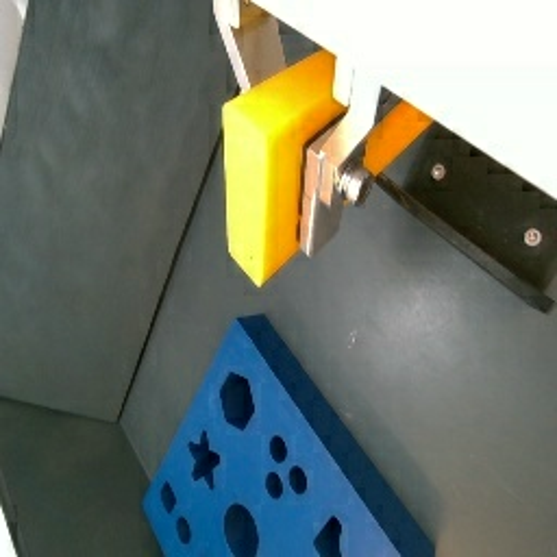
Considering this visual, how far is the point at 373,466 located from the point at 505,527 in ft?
0.34

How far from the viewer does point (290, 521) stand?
304 millimetres

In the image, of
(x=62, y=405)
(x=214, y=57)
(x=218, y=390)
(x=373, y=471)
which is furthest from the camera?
(x=62, y=405)

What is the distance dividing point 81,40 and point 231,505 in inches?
15.45

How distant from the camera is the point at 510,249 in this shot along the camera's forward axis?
0.25 metres

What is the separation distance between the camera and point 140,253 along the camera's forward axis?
0.44 m

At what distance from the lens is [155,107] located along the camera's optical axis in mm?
382

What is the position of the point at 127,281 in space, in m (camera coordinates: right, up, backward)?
(-0.190, -0.001, -0.445)

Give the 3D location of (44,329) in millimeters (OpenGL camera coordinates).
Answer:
(-302, -49, -448)

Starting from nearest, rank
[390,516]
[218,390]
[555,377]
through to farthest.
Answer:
[555,377] < [390,516] < [218,390]

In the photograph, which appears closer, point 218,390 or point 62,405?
point 218,390

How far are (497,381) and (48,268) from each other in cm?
48.7

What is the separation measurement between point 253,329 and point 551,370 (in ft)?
0.80

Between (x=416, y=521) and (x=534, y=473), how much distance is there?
3.76 inches

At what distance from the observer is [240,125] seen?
11.4 centimetres

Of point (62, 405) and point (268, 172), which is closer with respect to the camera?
point (268, 172)

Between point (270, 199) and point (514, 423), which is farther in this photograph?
point (514, 423)

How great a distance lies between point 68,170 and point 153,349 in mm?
202

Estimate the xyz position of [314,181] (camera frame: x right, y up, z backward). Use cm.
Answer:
(1.5, 2.6, -11.9)

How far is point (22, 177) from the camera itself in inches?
15.12

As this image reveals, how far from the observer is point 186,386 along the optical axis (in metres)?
0.44

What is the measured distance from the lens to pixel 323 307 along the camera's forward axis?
1.124ft

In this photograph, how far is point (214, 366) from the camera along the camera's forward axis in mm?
353
